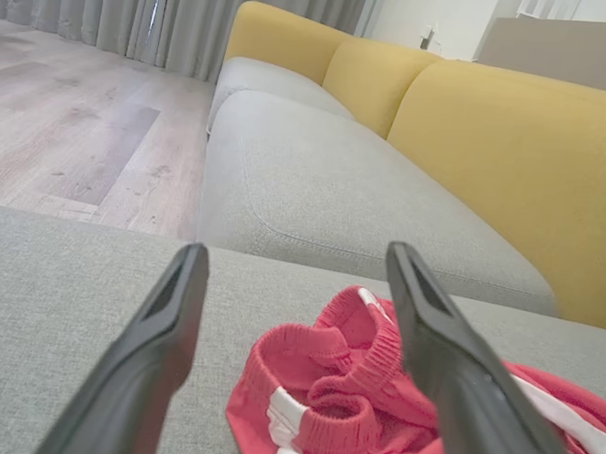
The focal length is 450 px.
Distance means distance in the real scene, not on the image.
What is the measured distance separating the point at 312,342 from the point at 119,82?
2655 mm

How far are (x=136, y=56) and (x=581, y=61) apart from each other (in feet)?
9.87

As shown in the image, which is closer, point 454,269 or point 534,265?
point 454,269

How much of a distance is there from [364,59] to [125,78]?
146.5 centimetres

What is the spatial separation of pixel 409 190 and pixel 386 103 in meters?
0.94

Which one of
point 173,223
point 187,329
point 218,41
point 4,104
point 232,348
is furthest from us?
point 218,41

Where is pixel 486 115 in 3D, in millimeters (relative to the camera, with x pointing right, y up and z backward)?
(463, 284, -1139)

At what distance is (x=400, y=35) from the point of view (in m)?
2.61

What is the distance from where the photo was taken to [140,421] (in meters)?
0.07

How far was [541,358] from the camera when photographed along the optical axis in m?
0.41

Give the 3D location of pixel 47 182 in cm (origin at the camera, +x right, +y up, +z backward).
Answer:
(-68.9, 11.9, -118.5)

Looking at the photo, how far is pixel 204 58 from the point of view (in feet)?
11.17

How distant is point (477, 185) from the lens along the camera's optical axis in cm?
109.7

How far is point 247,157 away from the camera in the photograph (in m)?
0.83

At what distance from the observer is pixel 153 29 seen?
327.8 centimetres

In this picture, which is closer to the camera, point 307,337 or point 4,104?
point 307,337

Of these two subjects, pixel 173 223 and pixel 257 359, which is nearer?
pixel 257 359

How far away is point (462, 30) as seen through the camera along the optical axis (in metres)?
1.95

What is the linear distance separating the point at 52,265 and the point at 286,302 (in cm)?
16.9

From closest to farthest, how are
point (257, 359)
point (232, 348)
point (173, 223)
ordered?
point (257, 359), point (232, 348), point (173, 223)

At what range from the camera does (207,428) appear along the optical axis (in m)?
0.22

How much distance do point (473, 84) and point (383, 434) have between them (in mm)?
1226

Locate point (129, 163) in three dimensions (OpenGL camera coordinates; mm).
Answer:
(-582, 214, -1492)
